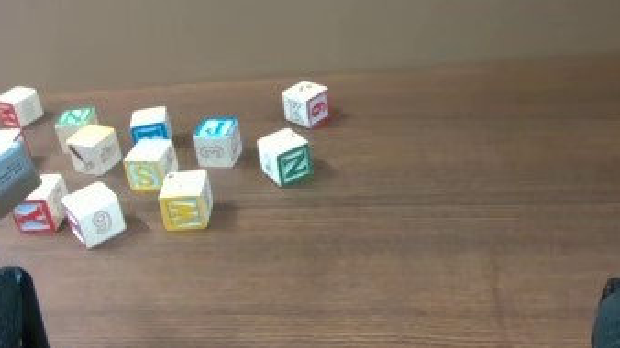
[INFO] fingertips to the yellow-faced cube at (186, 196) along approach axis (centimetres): 26.8
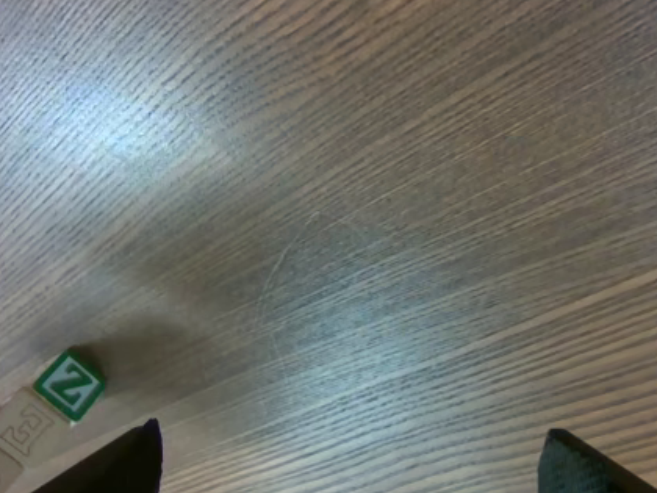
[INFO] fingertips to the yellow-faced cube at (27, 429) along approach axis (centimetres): 11.3
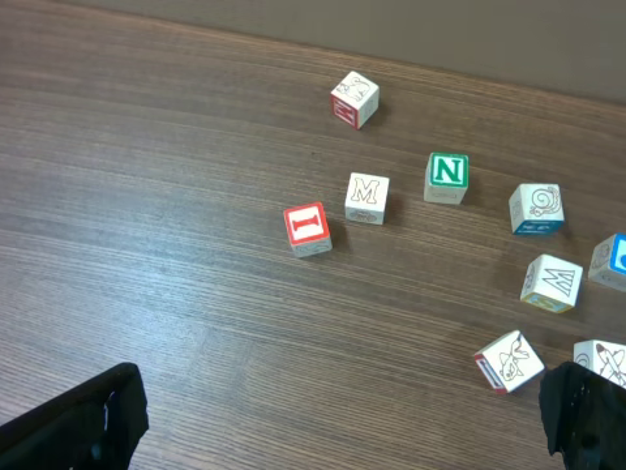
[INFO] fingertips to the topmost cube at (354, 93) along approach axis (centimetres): 30.6
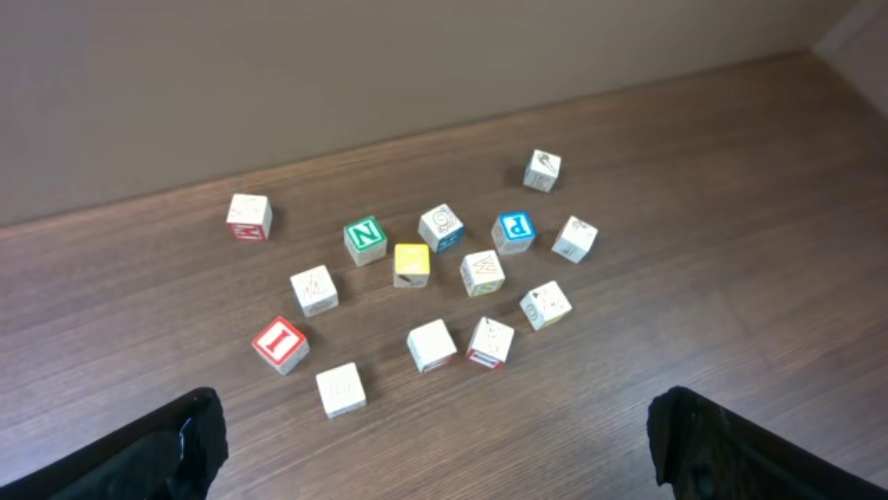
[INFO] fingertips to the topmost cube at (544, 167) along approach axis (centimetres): 40.0
